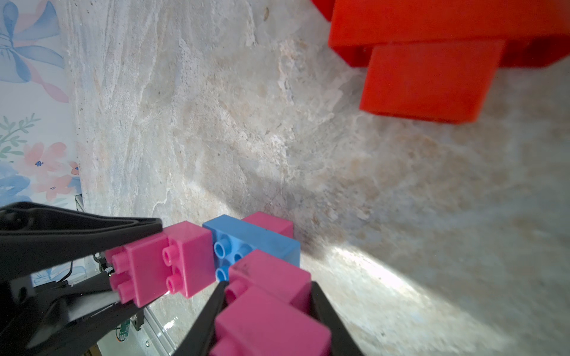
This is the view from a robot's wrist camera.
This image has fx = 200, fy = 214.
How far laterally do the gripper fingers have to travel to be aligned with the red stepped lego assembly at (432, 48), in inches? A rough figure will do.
right: 2 in
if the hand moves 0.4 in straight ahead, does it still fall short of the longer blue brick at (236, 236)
yes
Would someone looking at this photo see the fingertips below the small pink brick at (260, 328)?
no
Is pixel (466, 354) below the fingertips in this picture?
yes
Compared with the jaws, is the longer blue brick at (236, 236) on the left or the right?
left
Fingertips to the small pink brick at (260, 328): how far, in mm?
35 mm
